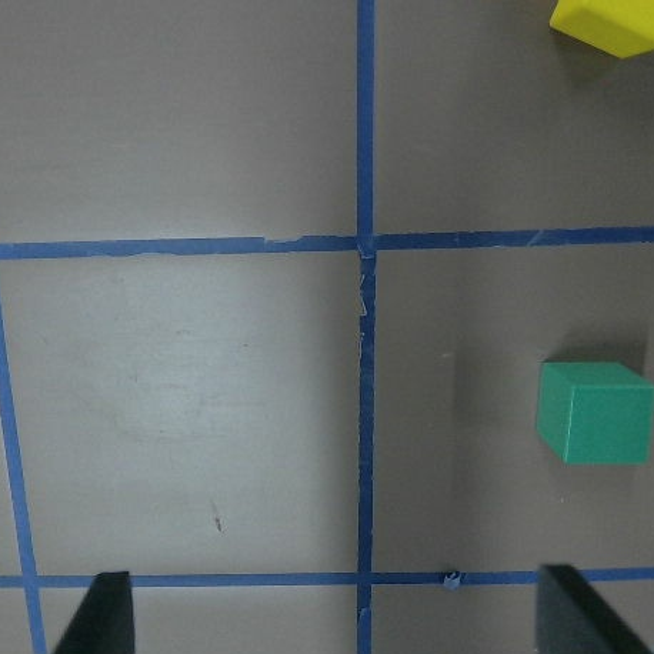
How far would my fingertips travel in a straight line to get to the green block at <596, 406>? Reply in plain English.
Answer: Right now, the green block at <596, 406> is 0.281 m from the gripper tips.
